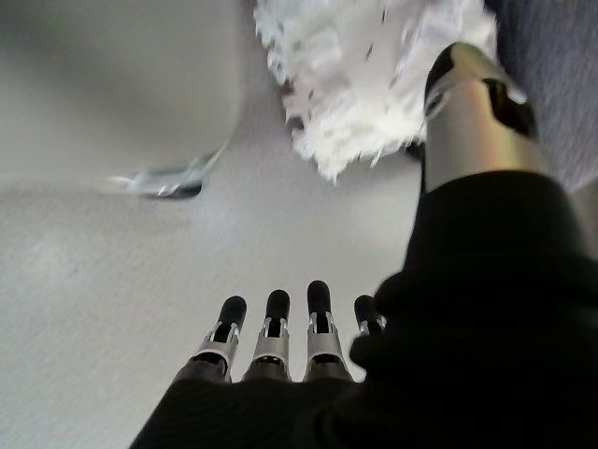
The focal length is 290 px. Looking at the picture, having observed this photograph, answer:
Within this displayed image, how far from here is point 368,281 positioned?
0.669 metres

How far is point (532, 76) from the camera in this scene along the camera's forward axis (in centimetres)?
36.7

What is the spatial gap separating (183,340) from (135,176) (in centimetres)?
31.4

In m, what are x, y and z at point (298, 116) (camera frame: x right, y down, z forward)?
(0.002, -0.229, 0.577)

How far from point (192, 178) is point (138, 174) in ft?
0.283

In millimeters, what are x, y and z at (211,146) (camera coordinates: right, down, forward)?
(-159, -155, 533)

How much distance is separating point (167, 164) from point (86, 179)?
0.417 ft

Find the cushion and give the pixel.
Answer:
[365,66]

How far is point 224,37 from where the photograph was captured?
52.2cm

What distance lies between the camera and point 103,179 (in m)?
0.480

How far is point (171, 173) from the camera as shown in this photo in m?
0.515

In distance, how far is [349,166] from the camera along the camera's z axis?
0.627 metres

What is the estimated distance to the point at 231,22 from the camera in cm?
52.4

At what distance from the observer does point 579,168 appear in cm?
38.3

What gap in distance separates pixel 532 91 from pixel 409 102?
15.2 centimetres
